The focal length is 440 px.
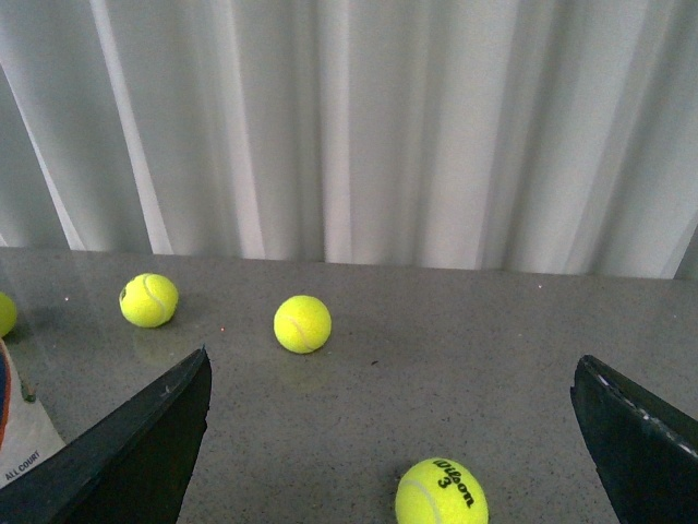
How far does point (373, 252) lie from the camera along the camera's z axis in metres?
0.726

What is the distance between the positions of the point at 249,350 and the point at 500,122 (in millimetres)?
444

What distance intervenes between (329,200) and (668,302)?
0.522m

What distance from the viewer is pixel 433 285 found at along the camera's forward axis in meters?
0.669

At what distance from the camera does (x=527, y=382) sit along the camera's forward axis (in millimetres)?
487

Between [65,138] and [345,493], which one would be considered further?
[65,138]

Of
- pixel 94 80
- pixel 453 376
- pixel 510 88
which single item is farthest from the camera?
pixel 94 80

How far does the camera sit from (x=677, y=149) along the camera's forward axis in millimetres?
593

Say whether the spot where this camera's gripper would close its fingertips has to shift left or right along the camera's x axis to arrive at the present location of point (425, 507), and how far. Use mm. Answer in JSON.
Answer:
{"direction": "right", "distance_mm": 45}

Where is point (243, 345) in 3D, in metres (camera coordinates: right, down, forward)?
(-0.131, 0.097, 0.540)

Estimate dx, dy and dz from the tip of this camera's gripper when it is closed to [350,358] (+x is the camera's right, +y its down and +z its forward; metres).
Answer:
(-0.006, 0.087, 0.420)

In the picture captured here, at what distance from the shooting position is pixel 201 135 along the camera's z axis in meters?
0.672

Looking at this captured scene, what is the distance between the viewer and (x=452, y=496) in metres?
0.298

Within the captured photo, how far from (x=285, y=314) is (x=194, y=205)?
325 millimetres

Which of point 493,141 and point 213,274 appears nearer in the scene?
point 493,141

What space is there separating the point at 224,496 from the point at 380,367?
21.5 centimetres

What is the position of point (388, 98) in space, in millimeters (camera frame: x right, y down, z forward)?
(54, -232, 597)

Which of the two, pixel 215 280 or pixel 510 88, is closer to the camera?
pixel 510 88

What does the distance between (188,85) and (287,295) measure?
1.103 feet

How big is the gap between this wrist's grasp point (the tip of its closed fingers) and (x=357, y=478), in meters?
0.327

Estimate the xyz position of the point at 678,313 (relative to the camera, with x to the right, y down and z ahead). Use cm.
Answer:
(46.4, 6.6, 60.6)

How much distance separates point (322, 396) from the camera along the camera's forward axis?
468 millimetres

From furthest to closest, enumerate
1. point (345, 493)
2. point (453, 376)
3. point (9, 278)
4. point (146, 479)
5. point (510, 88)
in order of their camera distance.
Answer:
point (9, 278) → point (510, 88) → point (453, 376) → point (345, 493) → point (146, 479)

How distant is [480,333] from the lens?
0.565 metres

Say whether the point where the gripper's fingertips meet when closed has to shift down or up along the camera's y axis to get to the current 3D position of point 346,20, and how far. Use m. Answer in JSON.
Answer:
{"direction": "up", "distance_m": 0.318}

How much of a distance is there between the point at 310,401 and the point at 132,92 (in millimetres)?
478

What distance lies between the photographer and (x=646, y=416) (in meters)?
0.077
